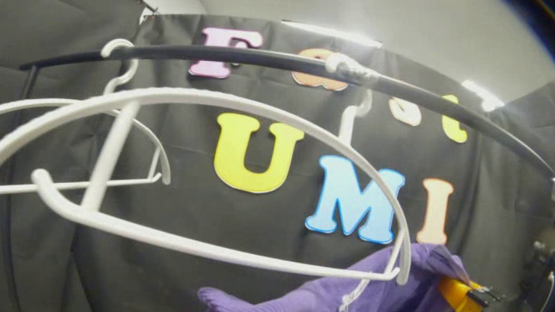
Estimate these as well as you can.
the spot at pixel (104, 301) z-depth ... 665 mm
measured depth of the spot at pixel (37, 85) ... 555 mm
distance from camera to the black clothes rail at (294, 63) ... 209 mm
